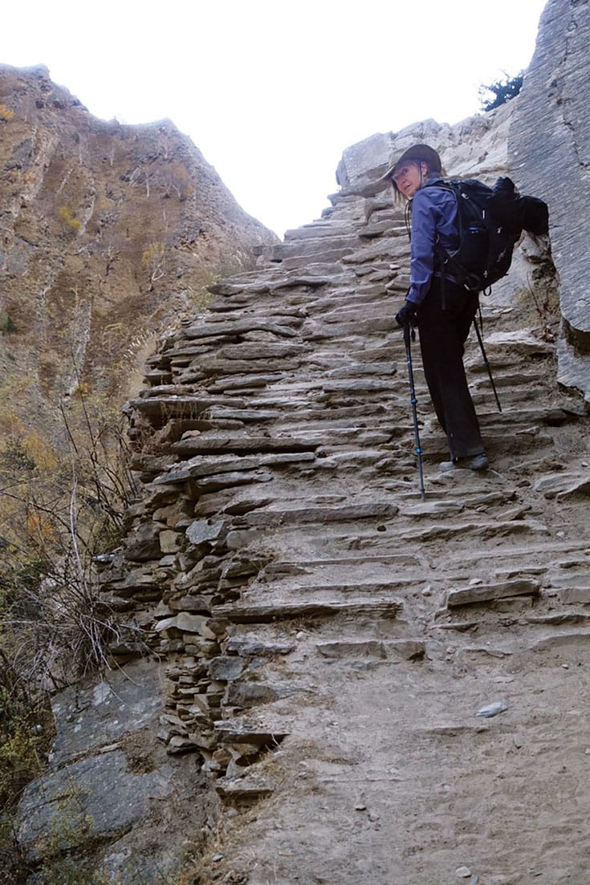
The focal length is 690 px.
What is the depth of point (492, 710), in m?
3.12
